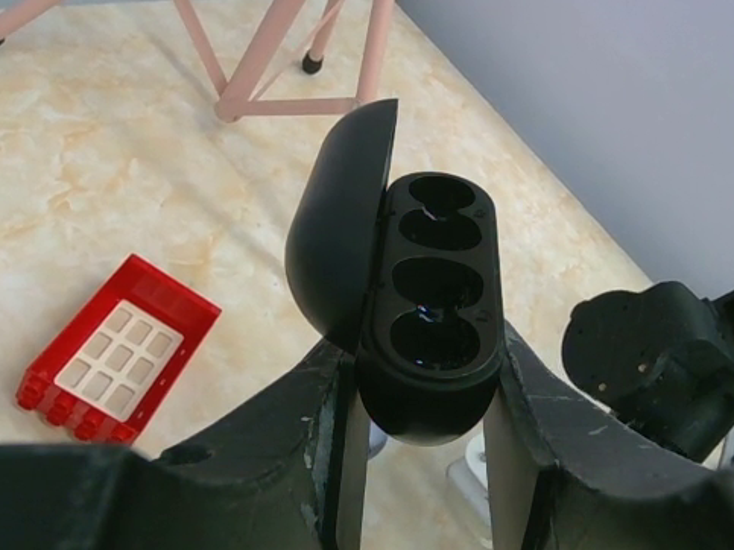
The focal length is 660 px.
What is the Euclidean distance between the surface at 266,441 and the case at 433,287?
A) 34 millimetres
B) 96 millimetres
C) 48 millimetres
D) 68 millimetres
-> C
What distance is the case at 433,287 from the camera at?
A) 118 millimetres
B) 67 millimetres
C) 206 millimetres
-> A
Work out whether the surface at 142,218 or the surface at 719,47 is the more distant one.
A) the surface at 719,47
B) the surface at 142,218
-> A
